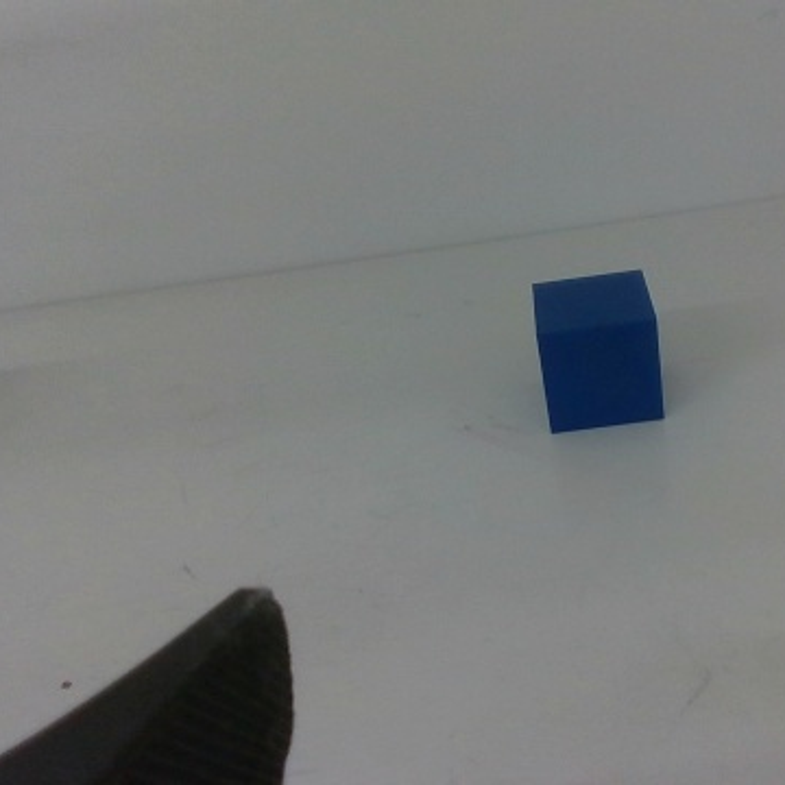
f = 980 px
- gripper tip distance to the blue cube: 0.30m.
